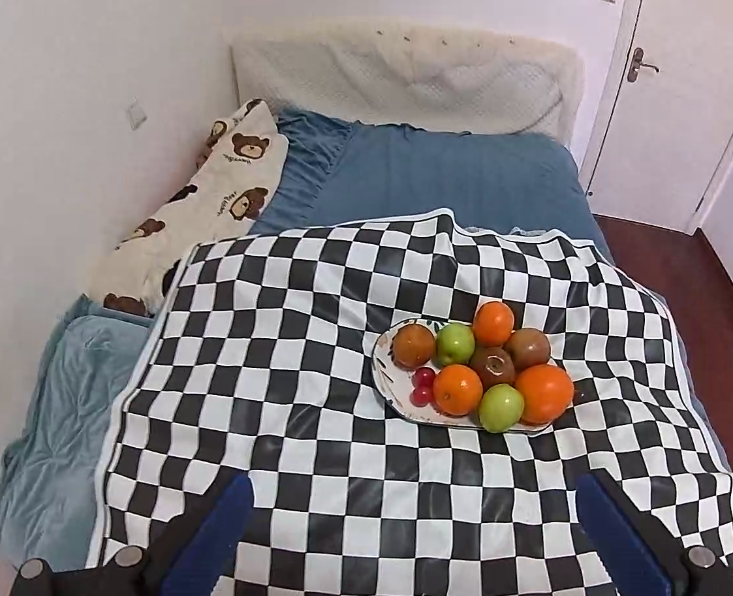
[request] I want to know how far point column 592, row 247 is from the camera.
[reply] Around 61.7 centimeters.
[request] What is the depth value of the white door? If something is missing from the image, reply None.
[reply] It's roughly 119.4 centimeters from the lens.
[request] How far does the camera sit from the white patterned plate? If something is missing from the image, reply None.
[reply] About 48.0 centimeters.
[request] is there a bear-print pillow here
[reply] Yes
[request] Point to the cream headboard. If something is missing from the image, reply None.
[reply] column 403, row 74
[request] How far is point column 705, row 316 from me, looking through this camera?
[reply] It's 145.4 centimeters away.
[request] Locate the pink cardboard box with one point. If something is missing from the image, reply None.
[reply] None
